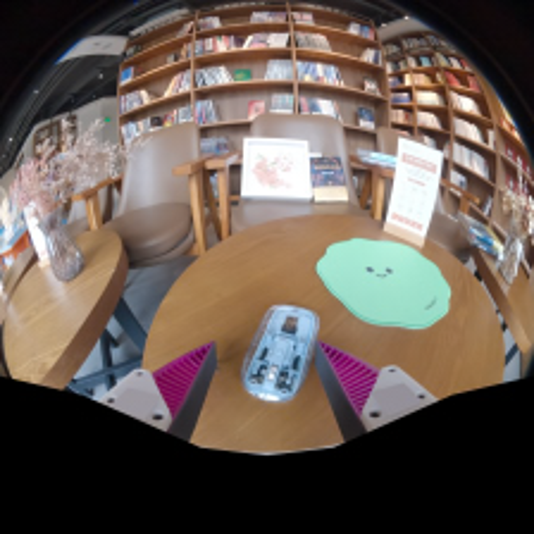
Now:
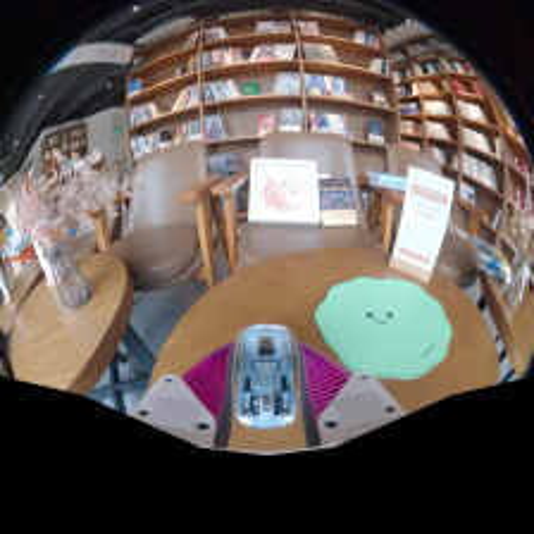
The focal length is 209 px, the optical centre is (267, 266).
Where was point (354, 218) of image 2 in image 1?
[344, 194]
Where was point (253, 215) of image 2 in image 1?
[246, 191]
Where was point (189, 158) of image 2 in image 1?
[182, 137]
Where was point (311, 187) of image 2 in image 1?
[302, 165]
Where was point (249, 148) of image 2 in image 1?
[239, 132]
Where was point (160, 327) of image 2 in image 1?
[152, 309]
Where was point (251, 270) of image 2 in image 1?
[249, 232]
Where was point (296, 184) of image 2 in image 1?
[288, 162]
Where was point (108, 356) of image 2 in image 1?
[101, 324]
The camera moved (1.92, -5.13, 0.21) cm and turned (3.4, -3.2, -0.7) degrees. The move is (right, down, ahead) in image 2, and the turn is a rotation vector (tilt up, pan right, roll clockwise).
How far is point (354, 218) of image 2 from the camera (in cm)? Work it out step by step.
Match in image 1: (344, 194)
Lens distortion: too large to triangulate
Depth by eye: about 81.6 cm
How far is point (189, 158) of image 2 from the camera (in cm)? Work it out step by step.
Match in image 1: (182, 137)
Lens distortion: too large to triangulate
Depth by eye: about 88.2 cm
